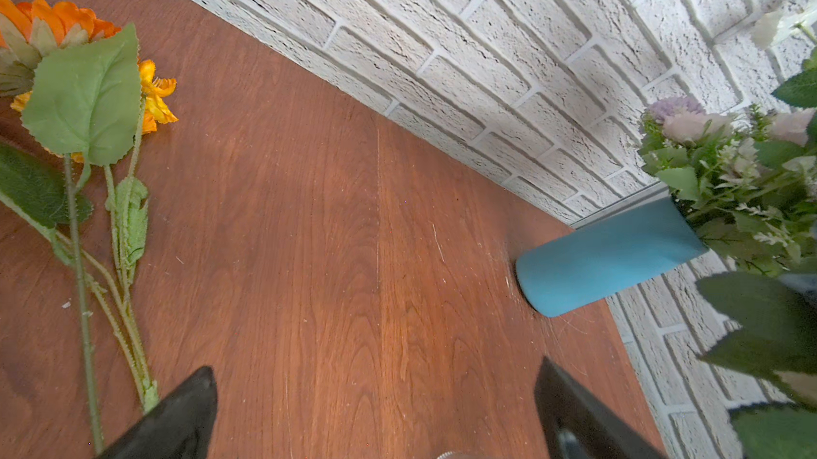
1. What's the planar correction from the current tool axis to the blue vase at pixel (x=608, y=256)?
30.5 cm to the right / 16.7 cm down
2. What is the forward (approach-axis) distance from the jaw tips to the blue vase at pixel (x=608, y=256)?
27.7 cm
